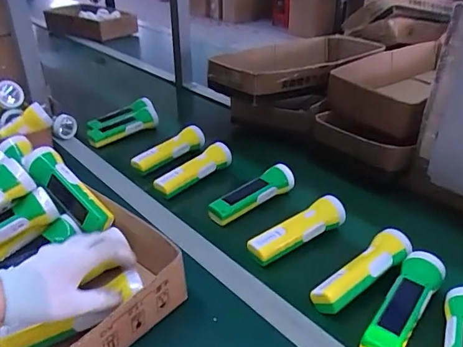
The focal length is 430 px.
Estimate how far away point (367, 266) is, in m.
0.57
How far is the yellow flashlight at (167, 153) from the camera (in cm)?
90.7
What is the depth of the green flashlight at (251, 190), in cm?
76.1
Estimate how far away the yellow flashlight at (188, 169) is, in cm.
83.9
